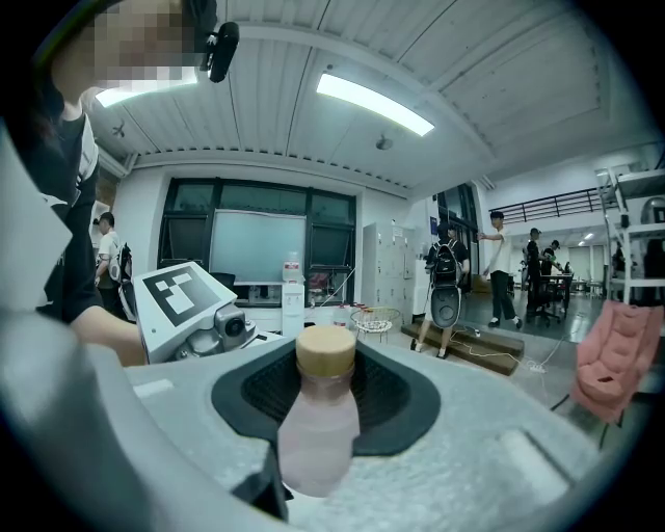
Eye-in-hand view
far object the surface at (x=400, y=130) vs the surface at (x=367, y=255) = the surface at (x=367, y=255)
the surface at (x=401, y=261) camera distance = 2.47m
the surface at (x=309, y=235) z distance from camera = 2.77m
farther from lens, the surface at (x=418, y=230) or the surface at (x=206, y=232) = the surface at (x=418, y=230)
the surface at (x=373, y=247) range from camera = 2.40m
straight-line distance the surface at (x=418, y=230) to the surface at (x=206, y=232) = 4.18m
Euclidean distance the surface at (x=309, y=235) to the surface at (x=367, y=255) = 1.08m
